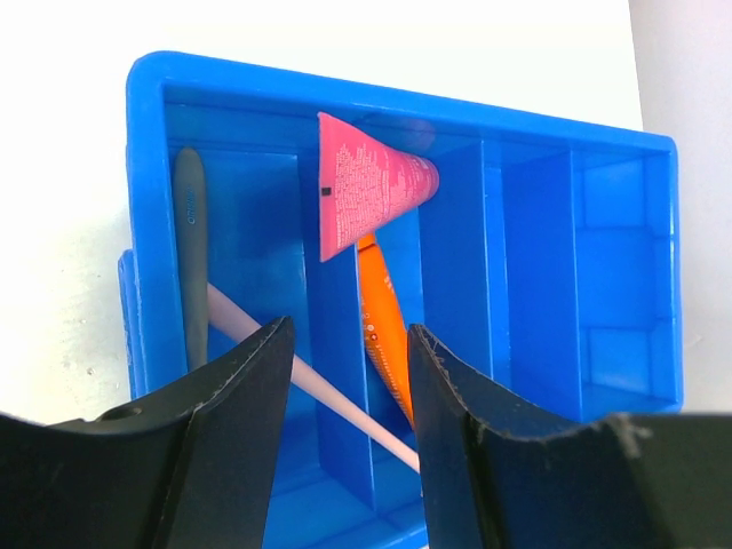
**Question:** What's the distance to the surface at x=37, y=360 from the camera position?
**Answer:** 19.3 centimetres

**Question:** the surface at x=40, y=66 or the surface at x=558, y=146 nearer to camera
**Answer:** The surface at x=40, y=66

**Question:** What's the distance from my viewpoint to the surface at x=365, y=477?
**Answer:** 21.4 centimetres

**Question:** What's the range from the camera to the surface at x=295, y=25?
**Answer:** 25.3 centimetres

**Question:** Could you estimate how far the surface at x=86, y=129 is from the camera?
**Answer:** 20.1 centimetres

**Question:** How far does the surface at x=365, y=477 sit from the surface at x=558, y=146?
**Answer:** 21.7 centimetres

